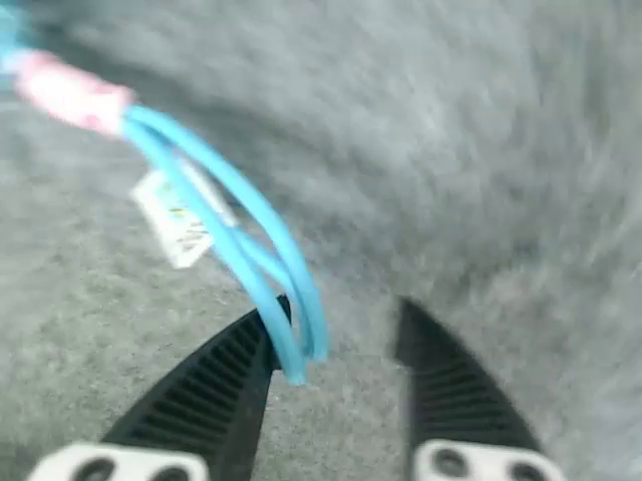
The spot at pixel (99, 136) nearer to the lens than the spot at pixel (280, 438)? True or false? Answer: true
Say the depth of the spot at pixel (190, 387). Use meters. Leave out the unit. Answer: 0.095
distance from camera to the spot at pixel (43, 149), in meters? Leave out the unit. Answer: 0.154
